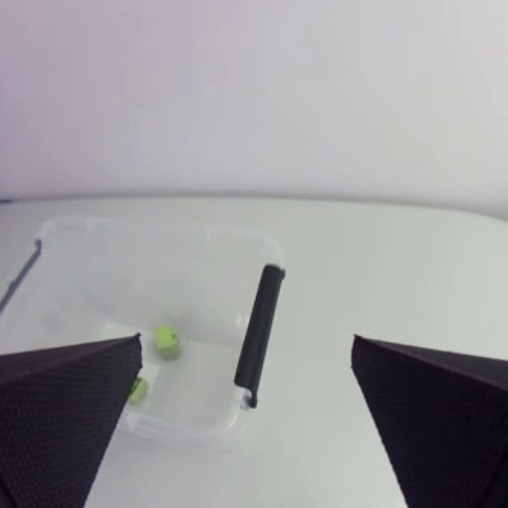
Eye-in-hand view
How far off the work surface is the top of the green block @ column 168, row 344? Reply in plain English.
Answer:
It reaches 32 millimetres.
